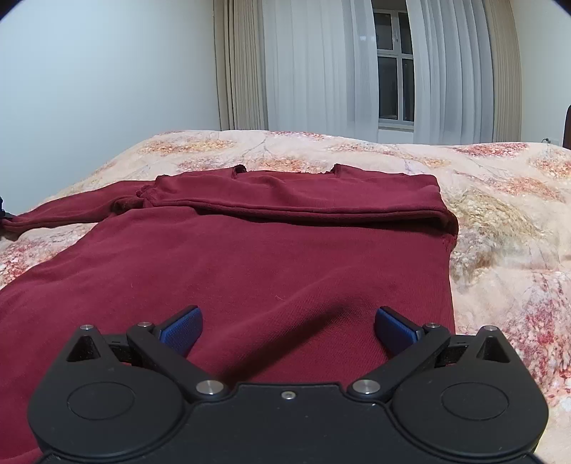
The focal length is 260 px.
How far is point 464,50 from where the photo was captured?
1645 mm

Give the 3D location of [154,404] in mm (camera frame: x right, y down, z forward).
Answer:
(-30, 35, 45)

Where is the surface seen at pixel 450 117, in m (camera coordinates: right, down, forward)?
(1.571, -1.256, 2.047)

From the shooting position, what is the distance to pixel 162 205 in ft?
1.019

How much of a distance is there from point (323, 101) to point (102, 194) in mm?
2503

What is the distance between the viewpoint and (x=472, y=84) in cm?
179.1

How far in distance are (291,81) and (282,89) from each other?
0.130 metres

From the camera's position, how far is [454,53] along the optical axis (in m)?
1.705

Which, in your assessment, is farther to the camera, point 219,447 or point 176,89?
point 176,89

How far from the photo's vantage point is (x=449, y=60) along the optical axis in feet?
5.790

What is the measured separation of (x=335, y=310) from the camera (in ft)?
0.497

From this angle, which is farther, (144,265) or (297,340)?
(144,265)

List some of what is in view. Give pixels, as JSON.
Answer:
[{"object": "window", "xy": [395, 74]}]

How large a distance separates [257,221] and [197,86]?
8.490 feet

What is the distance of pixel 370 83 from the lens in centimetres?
215.8

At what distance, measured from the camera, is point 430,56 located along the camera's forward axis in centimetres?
181.8

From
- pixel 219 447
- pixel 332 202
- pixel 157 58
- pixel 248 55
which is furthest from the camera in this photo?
pixel 248 55

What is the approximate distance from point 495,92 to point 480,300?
9.546 ft
